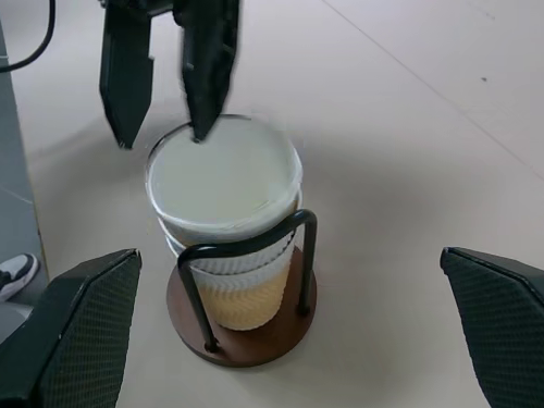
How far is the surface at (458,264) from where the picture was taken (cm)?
9.9
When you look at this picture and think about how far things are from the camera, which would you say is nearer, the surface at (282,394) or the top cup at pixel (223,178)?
top cup at pixel (223,178)
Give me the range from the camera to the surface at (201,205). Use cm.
19.2
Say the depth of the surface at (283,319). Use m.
0.287
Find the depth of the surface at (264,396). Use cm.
26.4
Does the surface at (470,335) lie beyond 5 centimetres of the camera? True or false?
true
